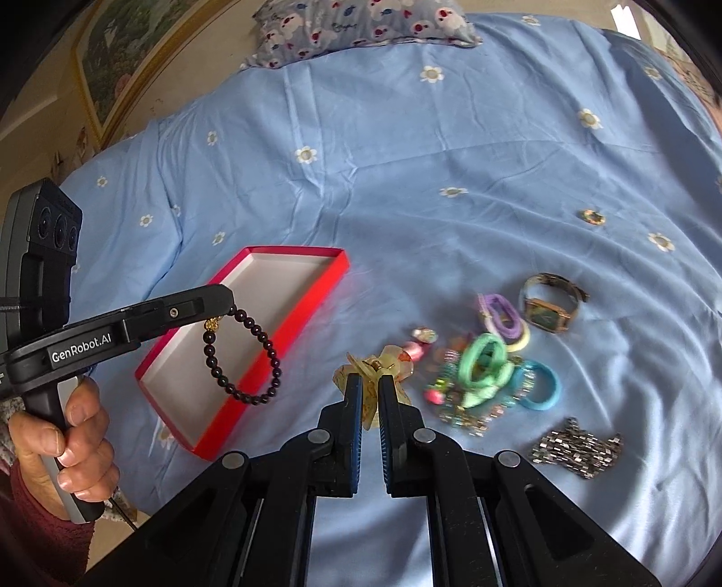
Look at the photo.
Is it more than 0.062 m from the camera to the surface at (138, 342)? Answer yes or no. Yes
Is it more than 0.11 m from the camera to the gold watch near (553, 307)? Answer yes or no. Yes
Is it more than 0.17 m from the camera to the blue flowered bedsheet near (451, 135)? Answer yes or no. Yes
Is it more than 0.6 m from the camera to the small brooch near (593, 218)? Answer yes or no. No
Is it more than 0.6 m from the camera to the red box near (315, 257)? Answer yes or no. No
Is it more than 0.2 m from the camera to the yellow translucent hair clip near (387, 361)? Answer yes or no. No
